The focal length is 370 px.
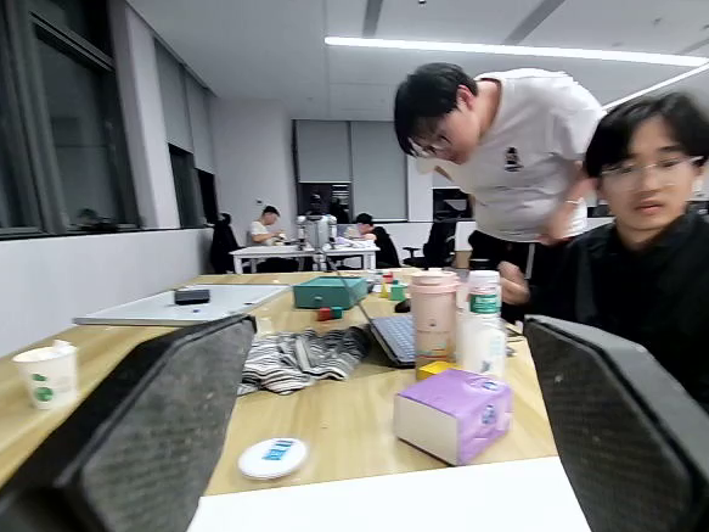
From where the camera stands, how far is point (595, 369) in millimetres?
62

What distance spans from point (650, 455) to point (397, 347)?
26.31 inches

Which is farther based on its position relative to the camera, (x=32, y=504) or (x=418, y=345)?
(x=418, y=345)

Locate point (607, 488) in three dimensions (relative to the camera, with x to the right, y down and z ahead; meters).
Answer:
(0.043, 0.038, 0.058)

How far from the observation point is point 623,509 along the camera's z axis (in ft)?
0.176

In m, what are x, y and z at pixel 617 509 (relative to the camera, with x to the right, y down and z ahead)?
(0.043, 0.040, 0.055)

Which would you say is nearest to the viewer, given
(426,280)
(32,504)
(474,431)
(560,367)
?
(32,504)

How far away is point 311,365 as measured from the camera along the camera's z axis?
25.58 inches

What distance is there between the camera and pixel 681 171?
23.70 inches

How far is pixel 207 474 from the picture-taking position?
0.075 metres

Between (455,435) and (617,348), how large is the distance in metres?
0.372

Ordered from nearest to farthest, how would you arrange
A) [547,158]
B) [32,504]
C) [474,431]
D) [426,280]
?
[32,504]
[474,431]
[426,280]
[547,158]

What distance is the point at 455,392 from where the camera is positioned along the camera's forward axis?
1.437 feet

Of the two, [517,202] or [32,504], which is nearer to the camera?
[32,504]

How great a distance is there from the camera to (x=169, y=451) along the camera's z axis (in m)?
0.063

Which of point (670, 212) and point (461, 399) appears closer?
point (461, 399)

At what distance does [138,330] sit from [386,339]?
0.770m

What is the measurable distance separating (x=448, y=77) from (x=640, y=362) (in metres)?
0.947

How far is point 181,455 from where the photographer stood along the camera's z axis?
66 millimetres

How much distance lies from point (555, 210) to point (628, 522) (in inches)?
41.61

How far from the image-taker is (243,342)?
94 millimetres

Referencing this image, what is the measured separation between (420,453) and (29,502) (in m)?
0.442

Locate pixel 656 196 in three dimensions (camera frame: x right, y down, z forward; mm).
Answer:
(526, -121, 618)
